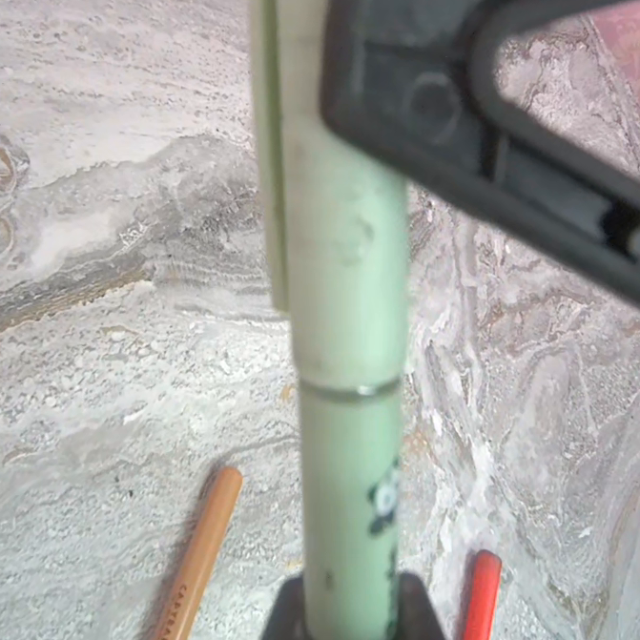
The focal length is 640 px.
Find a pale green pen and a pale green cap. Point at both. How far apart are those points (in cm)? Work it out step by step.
Pale green pen: pixel (352, 502), depth ≈ 6.8 cm
Pale green cap: pixel (304, 75), depth ≈ 5.9 cm
Offset in the image plane ≈ 4.0 cm
Depth offset = 6.8 - 5.9 = 0.9 cm
Straight-line distance = √(offset in the image plane² + depth offset²) = √(4.0² + 0.9²) = 4.1 cm
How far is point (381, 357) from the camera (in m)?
0.065
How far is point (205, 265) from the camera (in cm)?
27.8
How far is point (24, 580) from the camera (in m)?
0.205
